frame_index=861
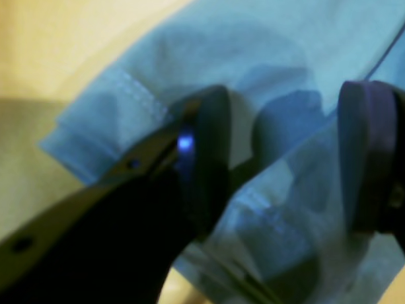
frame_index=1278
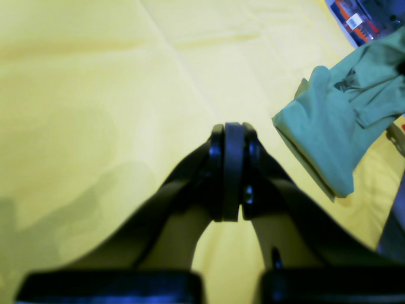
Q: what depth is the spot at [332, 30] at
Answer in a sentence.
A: The camera is separated from the spot at [332, 30] by 609 mm.
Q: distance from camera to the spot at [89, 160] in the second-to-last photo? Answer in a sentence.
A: From where the picture was taken, the spot at [89, 160] in the second-to-last photo is about 115 mm away.
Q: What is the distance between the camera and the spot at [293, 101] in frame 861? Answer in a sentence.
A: The camera is separated from the spot at [293, 101] in frame 861 by 125 mm.
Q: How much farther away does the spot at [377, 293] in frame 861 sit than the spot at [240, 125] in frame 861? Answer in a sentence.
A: Relative to the camera, the spot at [377, 293] in frame 861 is deeper than the spot at [240, 125] in frame 861 by 24 mm.
